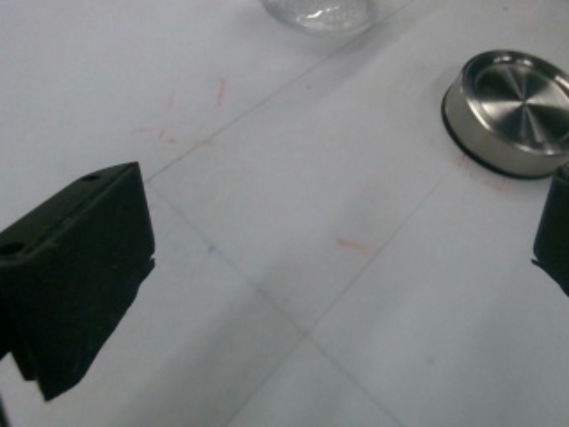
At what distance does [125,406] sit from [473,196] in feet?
0.54

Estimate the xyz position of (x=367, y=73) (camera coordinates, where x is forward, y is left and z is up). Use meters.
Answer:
(0.210, -0.046, 0.077)

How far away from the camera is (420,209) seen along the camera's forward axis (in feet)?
0.56

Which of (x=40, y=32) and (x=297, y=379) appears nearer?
(x=297, y=379)

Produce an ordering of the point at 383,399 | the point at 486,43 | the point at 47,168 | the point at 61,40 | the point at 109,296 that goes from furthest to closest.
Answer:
the point at 486,43, the point at 61,40, the point at 47,168, the point at 383,399, the point at 109,296

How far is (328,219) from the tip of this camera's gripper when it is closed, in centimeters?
5.9

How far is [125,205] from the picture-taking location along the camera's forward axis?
0.259 ft

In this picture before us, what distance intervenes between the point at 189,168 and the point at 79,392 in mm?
92

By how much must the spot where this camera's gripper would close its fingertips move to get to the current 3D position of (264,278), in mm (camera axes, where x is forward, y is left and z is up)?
(45, 22, -30)

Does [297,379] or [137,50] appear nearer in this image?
[297,379]

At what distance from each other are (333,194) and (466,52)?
5.43 inches

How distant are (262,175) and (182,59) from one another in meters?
0.08

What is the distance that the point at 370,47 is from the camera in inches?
8.72

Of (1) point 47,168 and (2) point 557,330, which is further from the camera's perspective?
(1) point 47,168

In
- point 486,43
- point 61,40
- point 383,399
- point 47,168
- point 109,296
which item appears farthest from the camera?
point 486,43

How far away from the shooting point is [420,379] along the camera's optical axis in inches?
5.34

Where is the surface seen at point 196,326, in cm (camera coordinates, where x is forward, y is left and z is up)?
(14.2, 3.1, -4.1)

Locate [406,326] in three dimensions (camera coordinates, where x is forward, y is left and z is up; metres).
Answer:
(0.145, -0.047, -0.044)

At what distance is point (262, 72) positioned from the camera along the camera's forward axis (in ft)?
0.67

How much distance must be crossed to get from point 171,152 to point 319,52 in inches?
4.01

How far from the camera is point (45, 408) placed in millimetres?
128

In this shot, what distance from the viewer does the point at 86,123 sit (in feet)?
0.60

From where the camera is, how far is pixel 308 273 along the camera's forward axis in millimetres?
154

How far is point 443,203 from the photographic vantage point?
17.3 centimetres

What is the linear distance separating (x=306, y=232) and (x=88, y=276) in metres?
0.10

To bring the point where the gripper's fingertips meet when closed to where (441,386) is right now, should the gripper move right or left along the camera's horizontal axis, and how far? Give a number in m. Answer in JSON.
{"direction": "right", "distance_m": 0.042}

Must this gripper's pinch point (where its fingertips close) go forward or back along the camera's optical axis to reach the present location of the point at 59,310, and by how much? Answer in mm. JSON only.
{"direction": "back", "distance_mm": 44}
